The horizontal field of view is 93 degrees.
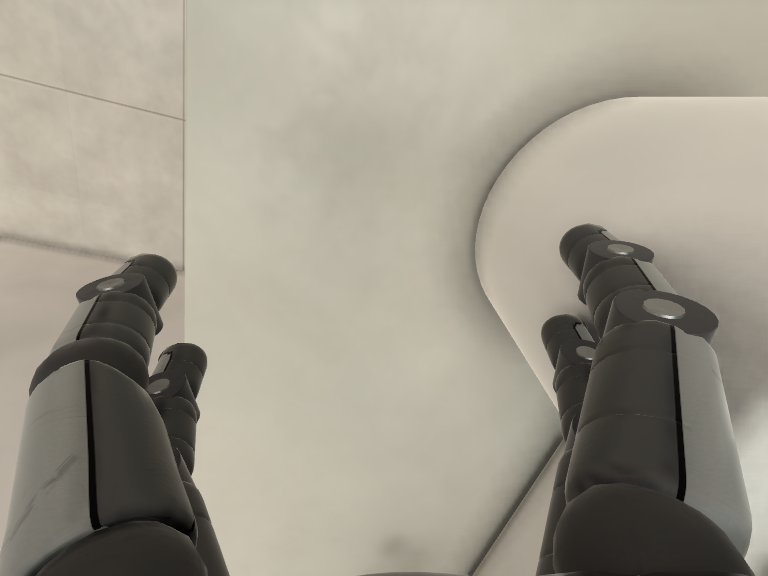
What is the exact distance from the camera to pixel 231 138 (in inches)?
9.65

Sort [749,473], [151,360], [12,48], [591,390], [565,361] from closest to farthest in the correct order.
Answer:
1. [591,390]
2. [749,473]
3. [565,361]
4. [151,360]
5. [12,48]

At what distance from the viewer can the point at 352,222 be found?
27.6 cm

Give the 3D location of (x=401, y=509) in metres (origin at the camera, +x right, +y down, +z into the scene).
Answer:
(0.021, 0.269, 0.445)

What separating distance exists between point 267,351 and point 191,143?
0.175 m

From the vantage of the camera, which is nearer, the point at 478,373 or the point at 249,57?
the point at 249,57

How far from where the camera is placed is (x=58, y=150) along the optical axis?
1058 millimetres

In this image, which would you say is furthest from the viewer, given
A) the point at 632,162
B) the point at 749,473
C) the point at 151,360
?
the point at 151,360

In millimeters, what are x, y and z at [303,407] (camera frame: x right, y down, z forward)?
(-79, 117, 360)

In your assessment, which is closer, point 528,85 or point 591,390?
point 591,390

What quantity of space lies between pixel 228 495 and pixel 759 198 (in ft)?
1.626

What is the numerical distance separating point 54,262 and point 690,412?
1.488 metres

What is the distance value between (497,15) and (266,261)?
22.5 cm

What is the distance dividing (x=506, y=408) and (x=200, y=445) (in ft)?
1.038

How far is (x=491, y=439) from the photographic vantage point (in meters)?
0.395

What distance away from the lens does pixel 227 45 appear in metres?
0.221

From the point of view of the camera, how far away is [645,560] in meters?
0.036

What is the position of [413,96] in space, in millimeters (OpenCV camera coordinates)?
(19, -125, 239)

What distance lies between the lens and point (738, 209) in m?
0.108

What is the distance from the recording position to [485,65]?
233 mm

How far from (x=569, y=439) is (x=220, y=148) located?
257 mm

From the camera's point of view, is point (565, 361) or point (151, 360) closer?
point (565, 361)

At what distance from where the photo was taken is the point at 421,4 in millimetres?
217
